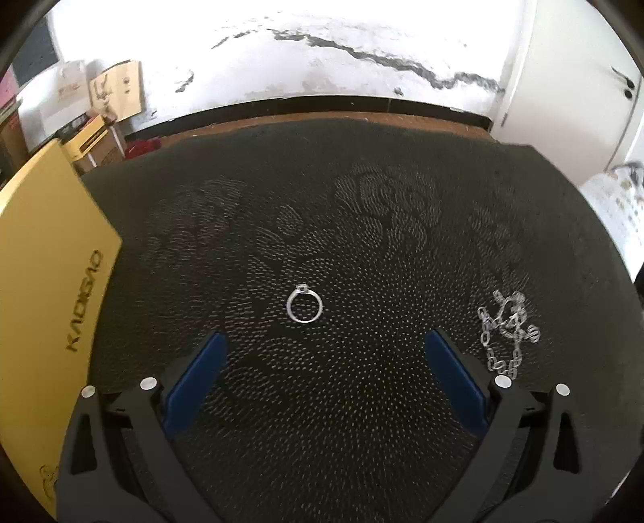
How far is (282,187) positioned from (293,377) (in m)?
0.14

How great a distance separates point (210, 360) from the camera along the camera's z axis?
92mm

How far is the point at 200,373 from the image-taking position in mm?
82

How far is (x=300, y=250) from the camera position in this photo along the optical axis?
15.6 centimetres

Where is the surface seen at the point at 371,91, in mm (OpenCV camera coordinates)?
(280, -980, 1165)

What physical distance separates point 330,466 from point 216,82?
1.51 meters

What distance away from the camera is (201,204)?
0.589ft

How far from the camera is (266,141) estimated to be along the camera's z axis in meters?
0.23

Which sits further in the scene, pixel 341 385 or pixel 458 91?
pixel 458 91

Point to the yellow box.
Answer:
[48,257]

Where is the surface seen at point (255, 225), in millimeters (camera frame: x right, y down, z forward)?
(-47, -25, 167)

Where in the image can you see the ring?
(304, 307)

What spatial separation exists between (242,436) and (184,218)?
0.16 meters

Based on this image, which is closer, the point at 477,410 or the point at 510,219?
the point at 477,410

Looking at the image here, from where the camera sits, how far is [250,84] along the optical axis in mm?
1052

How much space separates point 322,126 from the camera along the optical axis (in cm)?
25.4

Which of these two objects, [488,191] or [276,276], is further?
[488,191]

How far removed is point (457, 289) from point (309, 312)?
9.5 cm

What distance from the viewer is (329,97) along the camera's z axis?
1180mm

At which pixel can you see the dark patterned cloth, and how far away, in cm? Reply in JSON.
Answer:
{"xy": [362, 225], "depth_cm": 16.9}
